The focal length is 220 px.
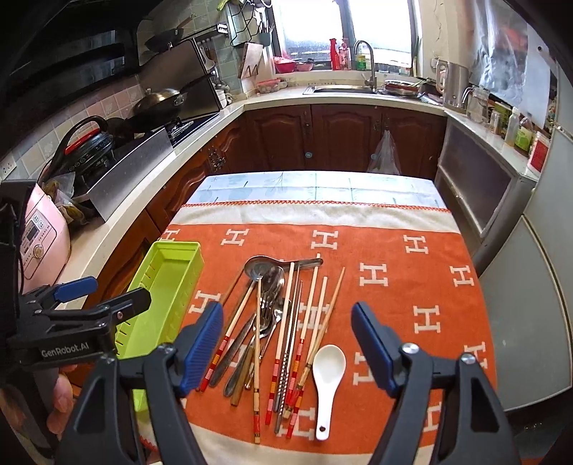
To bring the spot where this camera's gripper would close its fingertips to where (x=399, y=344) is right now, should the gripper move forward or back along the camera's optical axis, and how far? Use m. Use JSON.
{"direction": "back", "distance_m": 0.050}

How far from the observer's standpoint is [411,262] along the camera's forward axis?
0.33m

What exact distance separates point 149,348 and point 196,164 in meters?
0.62

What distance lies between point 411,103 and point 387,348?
1181 millimetres

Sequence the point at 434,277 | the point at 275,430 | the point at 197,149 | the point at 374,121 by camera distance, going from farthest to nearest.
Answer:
the point at 374,121 > the point at 197,149 > the point at 434,277 > the point at 275,430

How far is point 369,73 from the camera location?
41.84 inches

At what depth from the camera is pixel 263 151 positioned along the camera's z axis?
3.798 ft

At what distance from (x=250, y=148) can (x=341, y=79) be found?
84.5 centimetres

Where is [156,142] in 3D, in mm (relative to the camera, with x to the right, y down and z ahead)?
(-393, -314, 517)

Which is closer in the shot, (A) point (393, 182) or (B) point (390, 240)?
(B) point (390, 240)

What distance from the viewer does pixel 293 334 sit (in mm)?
280

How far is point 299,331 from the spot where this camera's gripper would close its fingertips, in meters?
0.18

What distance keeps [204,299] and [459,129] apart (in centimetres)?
117.8

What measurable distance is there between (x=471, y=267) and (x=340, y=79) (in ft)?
4.86

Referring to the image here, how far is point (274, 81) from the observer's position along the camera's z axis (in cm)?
110.3

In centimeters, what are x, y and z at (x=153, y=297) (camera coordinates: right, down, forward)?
(-24.9, 9.5, 34.4)

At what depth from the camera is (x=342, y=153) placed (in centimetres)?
108.9

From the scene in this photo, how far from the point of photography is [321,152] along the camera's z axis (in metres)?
1.11

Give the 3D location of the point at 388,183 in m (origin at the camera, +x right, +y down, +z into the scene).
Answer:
(0.255, -0.159, 0.495)

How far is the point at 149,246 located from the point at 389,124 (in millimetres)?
1159

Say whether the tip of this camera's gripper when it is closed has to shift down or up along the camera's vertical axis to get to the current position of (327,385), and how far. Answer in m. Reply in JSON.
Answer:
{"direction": "down", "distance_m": 0.131}

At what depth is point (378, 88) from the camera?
1084 millimetres

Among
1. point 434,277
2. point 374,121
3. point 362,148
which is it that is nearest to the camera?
point 434,277

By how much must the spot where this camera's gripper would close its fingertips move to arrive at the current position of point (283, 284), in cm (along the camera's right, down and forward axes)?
(-0.7, 2.1, 19.7)

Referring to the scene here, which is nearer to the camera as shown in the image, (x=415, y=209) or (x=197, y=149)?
(x=415, y=209)

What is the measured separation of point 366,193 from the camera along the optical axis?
473mm

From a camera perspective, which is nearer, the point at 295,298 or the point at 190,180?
the point at 295,298
